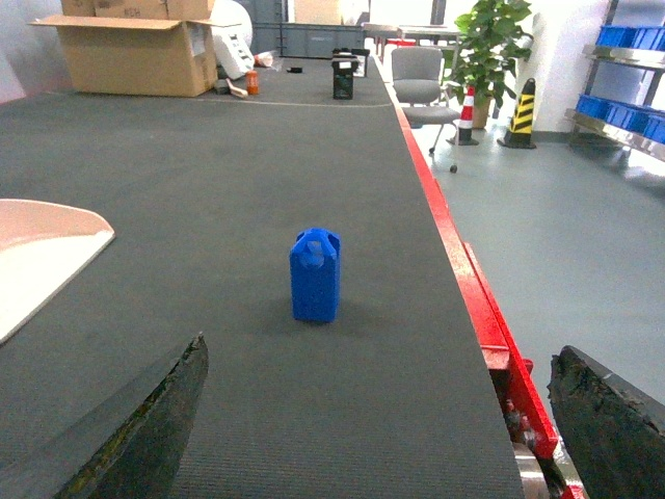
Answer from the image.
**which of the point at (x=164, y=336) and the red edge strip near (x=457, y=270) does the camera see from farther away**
The red edge strip near (x=457, y=270).

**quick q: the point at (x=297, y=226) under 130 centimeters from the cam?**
Yes.

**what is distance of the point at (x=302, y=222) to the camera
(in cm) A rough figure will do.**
Approximately 66 centimeters.

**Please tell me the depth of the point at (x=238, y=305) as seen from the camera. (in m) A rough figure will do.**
Approximately 0.47 meters.

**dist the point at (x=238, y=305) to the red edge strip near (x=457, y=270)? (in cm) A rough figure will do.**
Approximately 29 centimeters.

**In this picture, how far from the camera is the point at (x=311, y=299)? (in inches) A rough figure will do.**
Approximately 17 inches.

